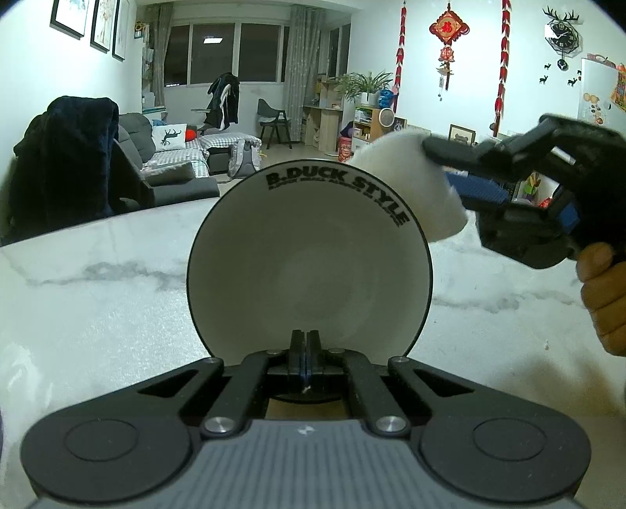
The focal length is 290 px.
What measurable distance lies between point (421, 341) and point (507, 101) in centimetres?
263.6

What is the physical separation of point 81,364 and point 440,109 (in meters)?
3.195

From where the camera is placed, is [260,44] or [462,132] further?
[260,44]

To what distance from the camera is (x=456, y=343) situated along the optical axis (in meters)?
0.195

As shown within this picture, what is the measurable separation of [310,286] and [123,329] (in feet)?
0.480

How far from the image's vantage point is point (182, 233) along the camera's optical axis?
0.998 feet

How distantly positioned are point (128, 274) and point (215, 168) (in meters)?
3.055

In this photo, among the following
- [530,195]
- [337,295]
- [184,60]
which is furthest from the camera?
[184,60]

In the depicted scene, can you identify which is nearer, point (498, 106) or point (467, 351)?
point (467, 351)

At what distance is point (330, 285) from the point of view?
15.2 cm

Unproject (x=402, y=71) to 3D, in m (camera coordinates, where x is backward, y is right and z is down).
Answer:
(-2.653, 1.108, -2.318)

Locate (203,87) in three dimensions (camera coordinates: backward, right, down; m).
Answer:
(-3.649, -1.595, -2.845)

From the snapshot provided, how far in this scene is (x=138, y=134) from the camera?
6.967 feet

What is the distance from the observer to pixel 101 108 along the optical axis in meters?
0.642

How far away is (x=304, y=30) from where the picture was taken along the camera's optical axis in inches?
140.75

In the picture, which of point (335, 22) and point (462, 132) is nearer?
point (462, 132)

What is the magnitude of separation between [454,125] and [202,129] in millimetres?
2949

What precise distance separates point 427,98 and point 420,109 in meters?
0.161

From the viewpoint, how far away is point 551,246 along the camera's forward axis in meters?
0.152

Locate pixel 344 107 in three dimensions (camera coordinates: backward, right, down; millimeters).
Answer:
(-3812, 567, -2439)

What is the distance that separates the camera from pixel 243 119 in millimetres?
4200

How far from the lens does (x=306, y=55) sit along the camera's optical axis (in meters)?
3.856

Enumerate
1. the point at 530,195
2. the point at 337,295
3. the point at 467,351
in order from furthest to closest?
the point at 530,195
the point at 467,351
the point at 337,295
